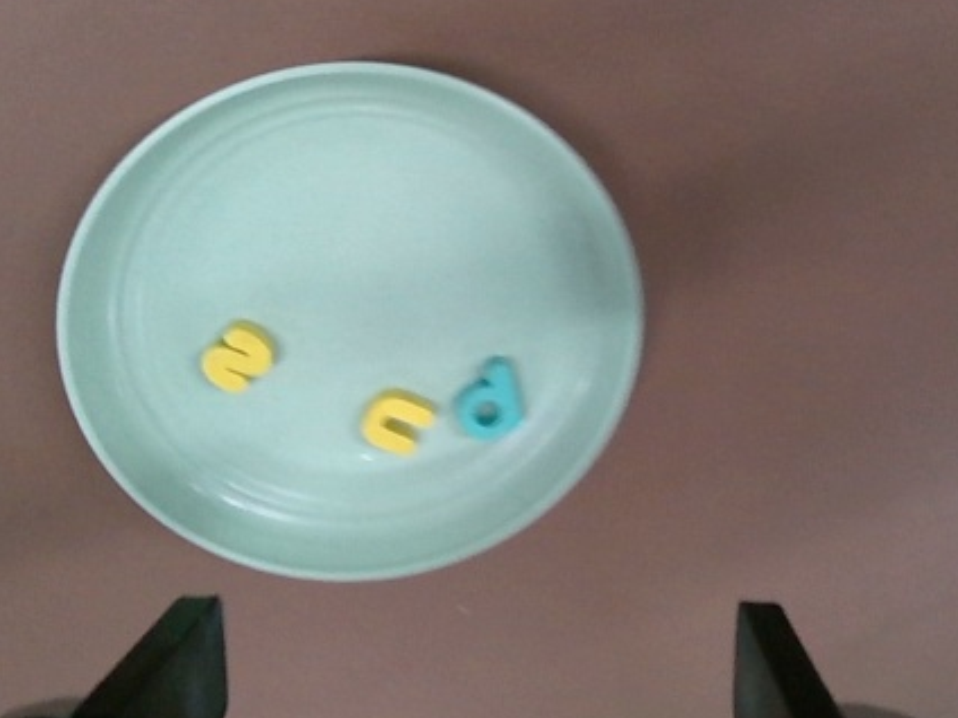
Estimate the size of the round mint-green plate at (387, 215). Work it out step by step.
True span: about 19.8 cm
Opposite edges: (57, 321), (642, 321)
Span in the image = 642 - 57 = 585 px
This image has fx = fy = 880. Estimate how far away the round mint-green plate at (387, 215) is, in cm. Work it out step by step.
Depth = focal length * true span / span in the image = 880 * 19.8 / 585 = 29.8 cm
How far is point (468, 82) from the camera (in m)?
0.305
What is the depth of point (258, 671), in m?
0.386
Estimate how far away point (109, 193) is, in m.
0.265
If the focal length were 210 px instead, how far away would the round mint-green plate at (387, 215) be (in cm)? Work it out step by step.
Depth = focal length * true span / span in the image = 210 * 19.8 / 585 = 7.1 cm
